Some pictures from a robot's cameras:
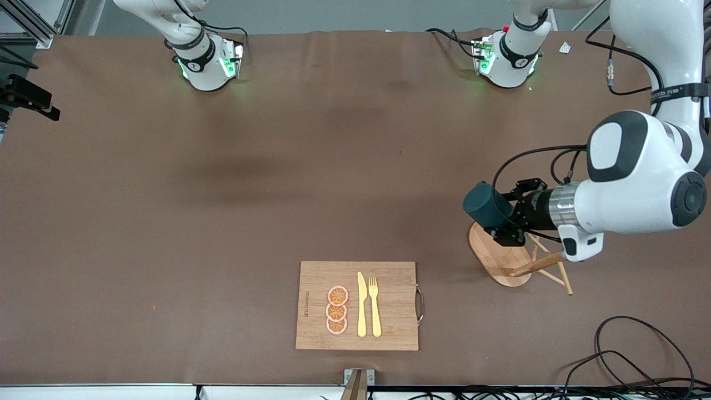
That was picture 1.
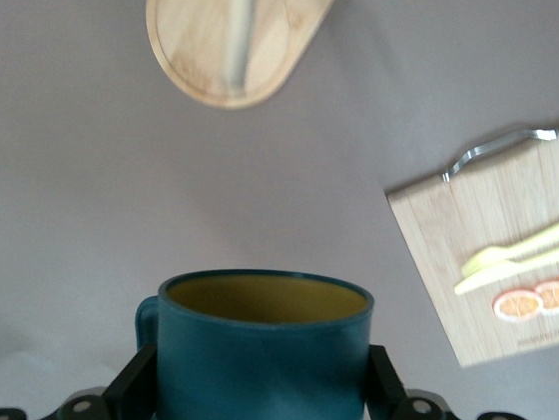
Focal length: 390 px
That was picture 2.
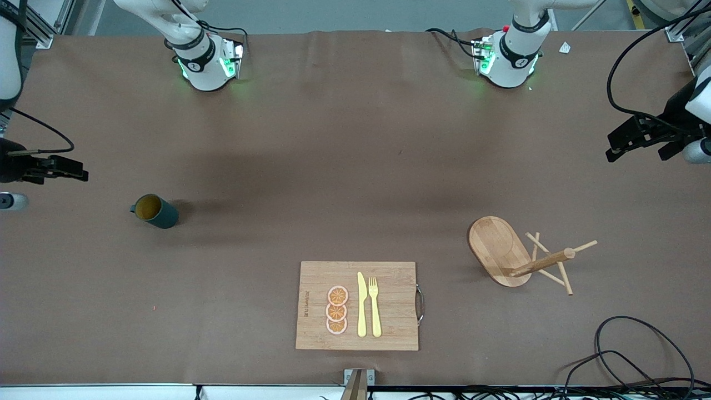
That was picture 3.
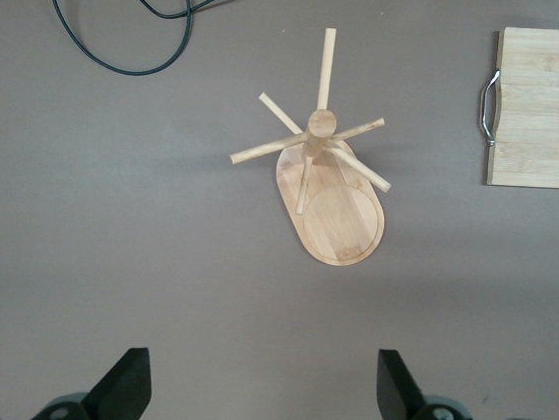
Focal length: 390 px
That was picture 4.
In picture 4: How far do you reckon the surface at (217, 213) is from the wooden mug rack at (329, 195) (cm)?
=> roughly 18.3 centimeters
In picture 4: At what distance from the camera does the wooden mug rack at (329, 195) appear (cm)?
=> roughly 61.2 centimeters
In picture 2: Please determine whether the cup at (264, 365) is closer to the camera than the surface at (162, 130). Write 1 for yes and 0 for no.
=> 1
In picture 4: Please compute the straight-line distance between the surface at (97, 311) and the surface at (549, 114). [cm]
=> roughly 78.6 centimeters
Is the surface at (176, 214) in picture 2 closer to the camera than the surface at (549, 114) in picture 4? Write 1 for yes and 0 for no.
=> 1
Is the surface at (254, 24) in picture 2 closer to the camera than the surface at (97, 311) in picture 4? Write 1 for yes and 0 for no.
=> 1
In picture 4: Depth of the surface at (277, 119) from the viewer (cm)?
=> roughly 61.9 centimeters
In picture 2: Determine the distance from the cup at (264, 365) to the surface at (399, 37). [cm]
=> roughly 33.9 centimeters
